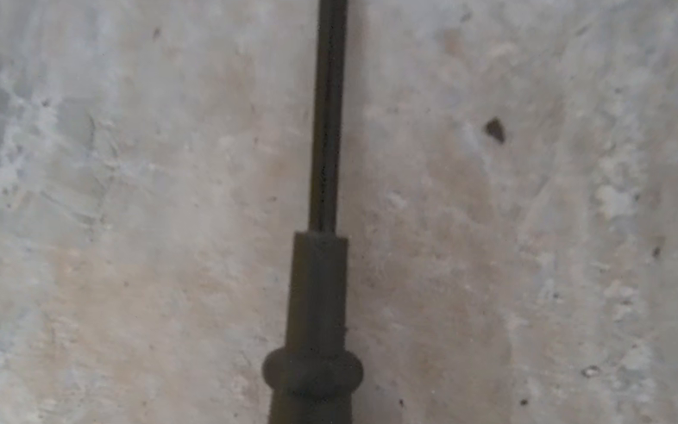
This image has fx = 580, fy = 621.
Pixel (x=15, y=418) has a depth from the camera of 108 mm.
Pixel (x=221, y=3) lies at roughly 102 mm from the camera.
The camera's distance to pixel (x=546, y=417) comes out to 95 mm.
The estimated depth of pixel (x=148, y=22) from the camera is 104 mm.
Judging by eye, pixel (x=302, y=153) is 101 mm from the camera.
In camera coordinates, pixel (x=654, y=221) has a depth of 92 mm.
